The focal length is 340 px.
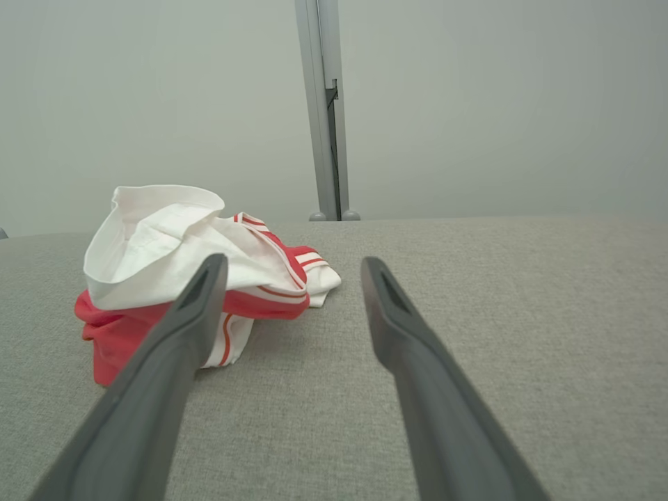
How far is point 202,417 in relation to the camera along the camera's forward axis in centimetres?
19.9

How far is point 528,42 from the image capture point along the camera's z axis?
0.534 m

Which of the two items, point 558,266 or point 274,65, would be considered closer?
point 558,266

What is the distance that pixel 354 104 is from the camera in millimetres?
609

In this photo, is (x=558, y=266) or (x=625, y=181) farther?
(x=625, y=181)

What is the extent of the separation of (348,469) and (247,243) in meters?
0.136

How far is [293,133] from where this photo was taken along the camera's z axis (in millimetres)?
647

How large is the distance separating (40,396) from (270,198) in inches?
21.86

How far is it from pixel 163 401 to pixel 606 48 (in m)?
0.720

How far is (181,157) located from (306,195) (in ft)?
0.917

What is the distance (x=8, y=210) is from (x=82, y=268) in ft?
2.534

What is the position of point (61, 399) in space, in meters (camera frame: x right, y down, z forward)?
(-0.189, 0.104, 0.214)

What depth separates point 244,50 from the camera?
22.71 inches

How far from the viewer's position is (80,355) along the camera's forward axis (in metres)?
0.245

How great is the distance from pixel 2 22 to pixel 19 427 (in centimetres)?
82.8

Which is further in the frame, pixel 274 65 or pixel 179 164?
pixel 179 164

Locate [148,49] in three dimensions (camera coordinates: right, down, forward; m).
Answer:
(-0.344, -0.376, 0.588)

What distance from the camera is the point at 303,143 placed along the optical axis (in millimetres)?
654

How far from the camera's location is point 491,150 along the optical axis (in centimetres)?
62.5

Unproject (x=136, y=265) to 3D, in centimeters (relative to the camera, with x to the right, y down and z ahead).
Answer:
(-9.9, 0.7, 16.1)

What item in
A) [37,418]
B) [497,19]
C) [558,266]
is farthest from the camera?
[497,19]

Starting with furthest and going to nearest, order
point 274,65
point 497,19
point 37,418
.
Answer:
point 274,65
point 497,19
point 37,418

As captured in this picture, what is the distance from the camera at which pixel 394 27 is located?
1.777 ft
